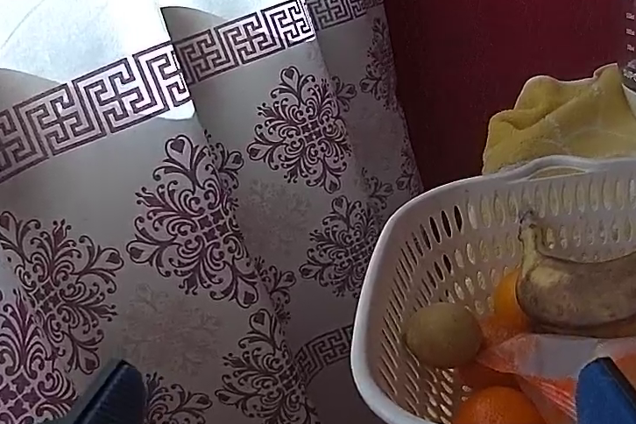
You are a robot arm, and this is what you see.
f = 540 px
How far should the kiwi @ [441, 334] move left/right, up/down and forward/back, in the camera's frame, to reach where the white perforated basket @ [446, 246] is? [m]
right 0.012; up 0.029; forward 0.064
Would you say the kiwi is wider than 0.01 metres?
Yes.
